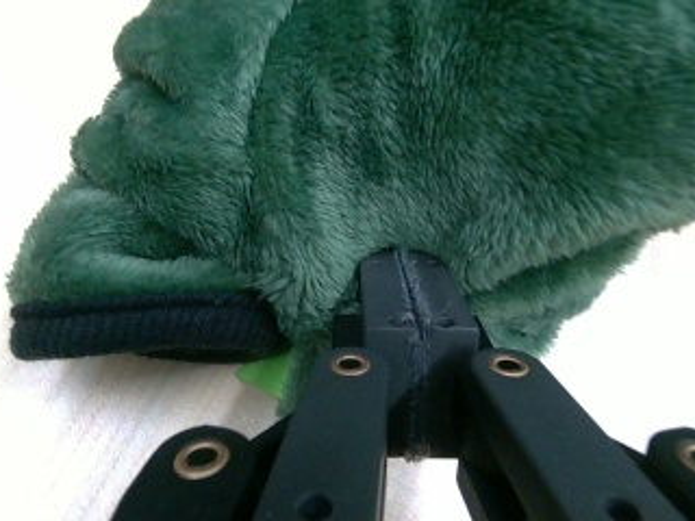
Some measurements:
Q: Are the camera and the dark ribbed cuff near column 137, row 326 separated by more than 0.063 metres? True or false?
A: True
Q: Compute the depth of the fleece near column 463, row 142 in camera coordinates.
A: ~9.1 centimetres
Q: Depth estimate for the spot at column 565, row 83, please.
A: ~8.1 centimetres
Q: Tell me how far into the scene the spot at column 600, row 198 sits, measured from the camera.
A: ~8.4 centimetres
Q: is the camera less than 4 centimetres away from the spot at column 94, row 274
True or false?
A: False
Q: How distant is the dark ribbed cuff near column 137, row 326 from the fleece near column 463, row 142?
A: ~7.2 centimetres
